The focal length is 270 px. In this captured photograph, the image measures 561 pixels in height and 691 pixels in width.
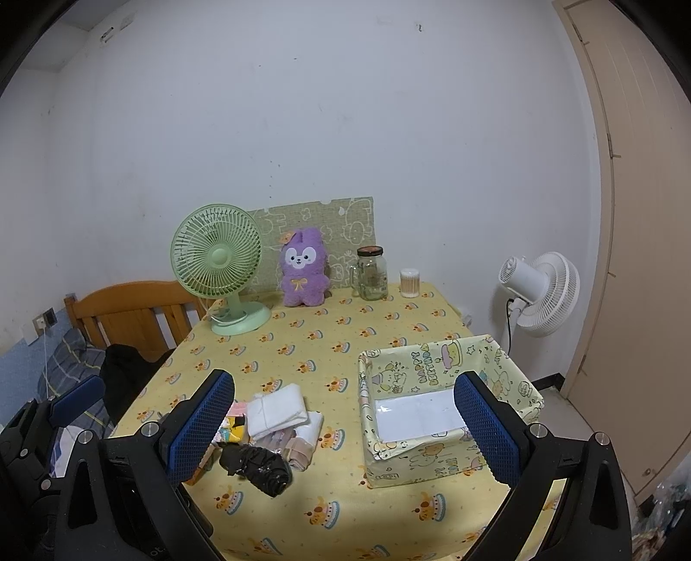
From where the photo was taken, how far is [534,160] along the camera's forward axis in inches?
26.92

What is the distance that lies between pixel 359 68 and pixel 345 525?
3.324ft

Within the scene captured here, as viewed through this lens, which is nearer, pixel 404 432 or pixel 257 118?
pixel 404 432

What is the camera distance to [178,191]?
0.706 meters

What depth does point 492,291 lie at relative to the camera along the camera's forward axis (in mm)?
874

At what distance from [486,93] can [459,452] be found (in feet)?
3.266

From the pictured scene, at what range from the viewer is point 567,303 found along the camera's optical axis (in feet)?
1.852

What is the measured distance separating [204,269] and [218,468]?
39.6cm

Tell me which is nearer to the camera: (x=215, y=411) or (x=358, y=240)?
(x=215, y=411)

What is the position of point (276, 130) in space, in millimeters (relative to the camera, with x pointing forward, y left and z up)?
(659, 198, 495)

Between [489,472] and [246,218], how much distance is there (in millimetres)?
630

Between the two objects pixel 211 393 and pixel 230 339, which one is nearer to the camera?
pixel 211 393

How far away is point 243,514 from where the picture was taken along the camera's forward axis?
0.215m

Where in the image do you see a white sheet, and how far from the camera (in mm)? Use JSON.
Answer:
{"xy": [414, 414], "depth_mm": 341}

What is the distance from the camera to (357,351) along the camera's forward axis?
522 millimetres

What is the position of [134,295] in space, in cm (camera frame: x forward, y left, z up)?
(80.2, 81.1, 0.7)

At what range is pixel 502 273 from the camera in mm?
736

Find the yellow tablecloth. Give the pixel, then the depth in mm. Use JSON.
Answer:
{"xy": [328, 345], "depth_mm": 555}

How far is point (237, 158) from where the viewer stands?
2.247ft

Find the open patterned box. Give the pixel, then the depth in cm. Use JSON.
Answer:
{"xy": [448, 457], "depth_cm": 22.0}
